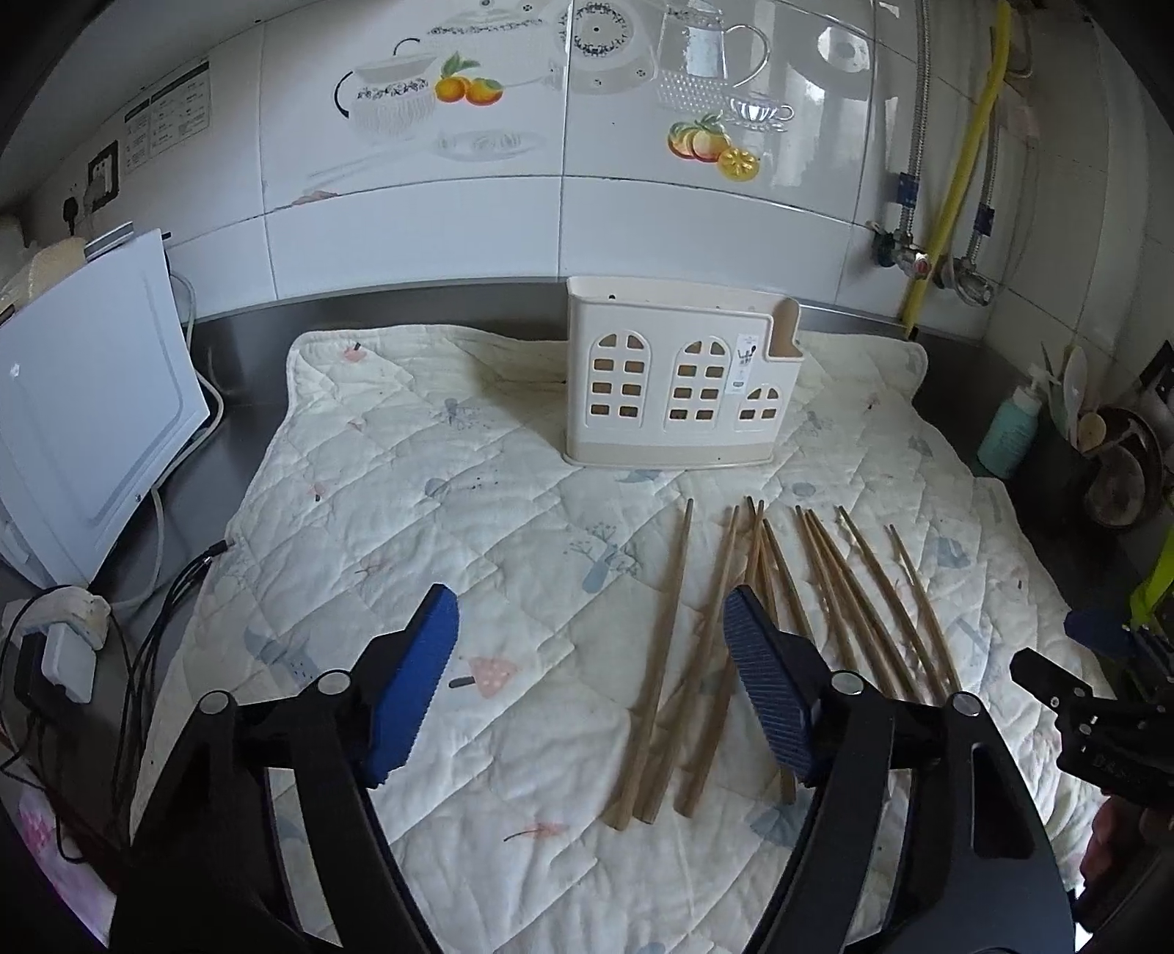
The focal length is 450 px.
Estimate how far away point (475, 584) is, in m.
0.274
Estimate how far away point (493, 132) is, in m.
0.329
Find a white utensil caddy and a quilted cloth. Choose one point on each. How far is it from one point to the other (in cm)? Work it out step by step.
White utensil caddy: at (679, 372), depth ≈ 32.3 cm
Quilted cloth: at (413, 465), depth ≈ 35.9 cm
Offset in the image plane ≈ 22.4 cm
Depth offset = 35.9 − 32.3 = 3.6 cm
Total distance = √(offset in the image plane² + depth offset²) = √(22.4² + 3.6²) = 22.7 cm
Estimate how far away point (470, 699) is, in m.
0.214
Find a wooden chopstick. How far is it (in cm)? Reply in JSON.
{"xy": [637, 746], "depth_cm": 20.0}
